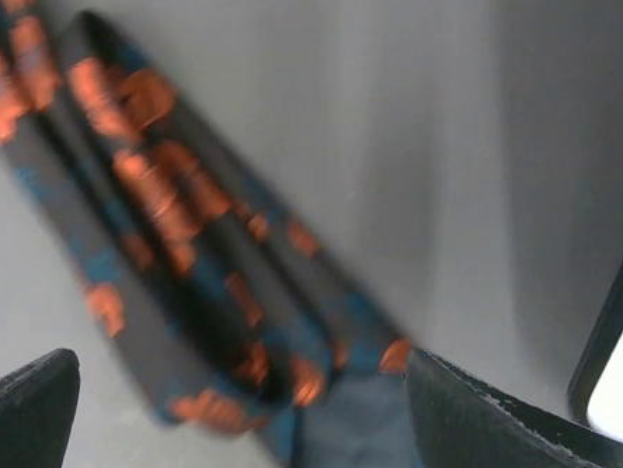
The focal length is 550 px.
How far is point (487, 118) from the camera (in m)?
0.191
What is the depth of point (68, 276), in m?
0.248
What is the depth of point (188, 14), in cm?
21.5
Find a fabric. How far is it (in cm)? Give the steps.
Pixel: (236, 323)
Opposite edges: (76, 271), (221, 142)
Size in the image = √((221 − 76)² + (271 − 142)²) = 194 px
Actual size ≈ 7.5 cm
Depth = focal length × actual size ÷ size in the image = 550 × 7.5 ÷ 194 = 21.3 cm
